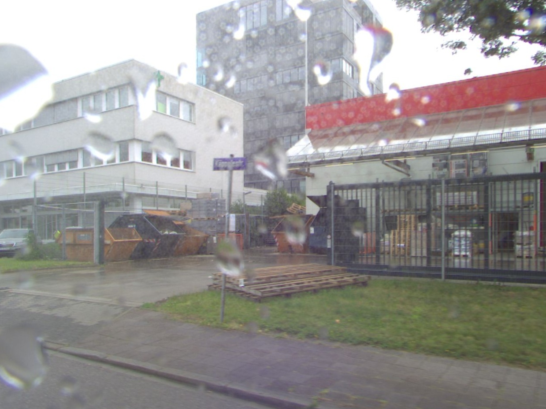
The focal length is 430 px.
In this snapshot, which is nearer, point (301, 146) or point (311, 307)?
point (311, 307)

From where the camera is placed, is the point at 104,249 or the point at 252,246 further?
the point at 252,246

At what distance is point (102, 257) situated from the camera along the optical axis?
17.3 metres

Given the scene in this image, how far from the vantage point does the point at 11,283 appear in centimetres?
1228

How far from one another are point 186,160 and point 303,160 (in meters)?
19.0

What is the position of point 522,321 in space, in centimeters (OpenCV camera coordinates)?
(387, 175, 669)

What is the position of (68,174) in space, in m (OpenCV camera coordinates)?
(-15.48, -2.17, 32.63)

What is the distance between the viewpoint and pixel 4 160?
37.3 m

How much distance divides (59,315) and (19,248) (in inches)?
565

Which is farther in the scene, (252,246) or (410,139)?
(252,246)

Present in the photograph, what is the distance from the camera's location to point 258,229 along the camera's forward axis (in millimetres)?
35122

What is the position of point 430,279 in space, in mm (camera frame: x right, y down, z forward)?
(3757, 1718, 10290)

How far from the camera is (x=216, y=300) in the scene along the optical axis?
8409mm

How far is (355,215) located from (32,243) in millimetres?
15396

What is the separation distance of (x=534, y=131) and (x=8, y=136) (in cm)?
3847

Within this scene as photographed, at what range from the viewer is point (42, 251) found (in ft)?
63.6

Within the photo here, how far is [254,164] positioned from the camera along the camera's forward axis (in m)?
72.1

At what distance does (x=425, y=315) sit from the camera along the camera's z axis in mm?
7280

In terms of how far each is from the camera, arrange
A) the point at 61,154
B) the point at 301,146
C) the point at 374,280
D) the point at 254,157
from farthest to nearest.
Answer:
1. the point at 254,157
2. the point at 61,154
3. the point at 301,146
4. the point at 374,280

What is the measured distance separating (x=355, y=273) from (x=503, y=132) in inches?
612

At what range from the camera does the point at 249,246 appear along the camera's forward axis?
30.5 metres

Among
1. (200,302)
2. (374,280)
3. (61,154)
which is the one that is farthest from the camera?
(61,154)

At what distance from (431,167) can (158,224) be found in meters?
15.2
